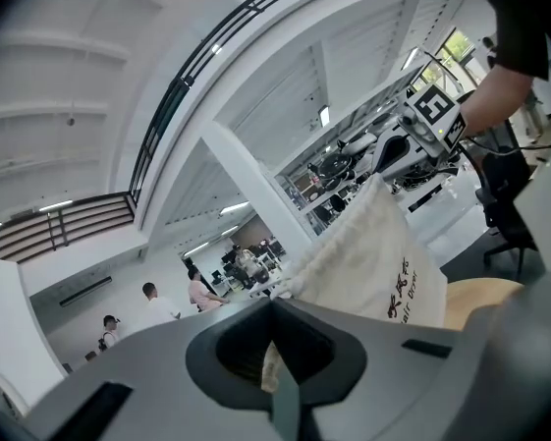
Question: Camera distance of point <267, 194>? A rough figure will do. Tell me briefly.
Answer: Approximately 1.2 m.

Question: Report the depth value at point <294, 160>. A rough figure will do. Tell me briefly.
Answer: Its depth is about 1.3 m.

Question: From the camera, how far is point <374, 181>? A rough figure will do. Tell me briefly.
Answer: Depth: 0.2 m.

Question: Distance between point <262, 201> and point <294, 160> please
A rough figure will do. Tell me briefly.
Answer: It's about 0.5 m.

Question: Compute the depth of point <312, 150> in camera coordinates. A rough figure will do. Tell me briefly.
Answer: I'd say 1.4 m.

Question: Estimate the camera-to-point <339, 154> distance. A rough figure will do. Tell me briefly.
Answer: Close to 1.2 m.

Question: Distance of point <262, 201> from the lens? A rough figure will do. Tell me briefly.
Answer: That's 1.3 m.

